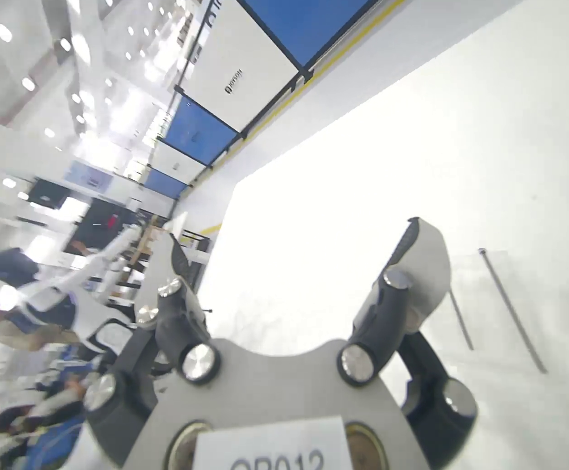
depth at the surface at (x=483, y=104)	0.25 m
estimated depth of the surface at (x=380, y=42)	1.41 m
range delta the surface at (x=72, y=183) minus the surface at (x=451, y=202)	3.85 m
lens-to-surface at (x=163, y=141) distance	3.56 m
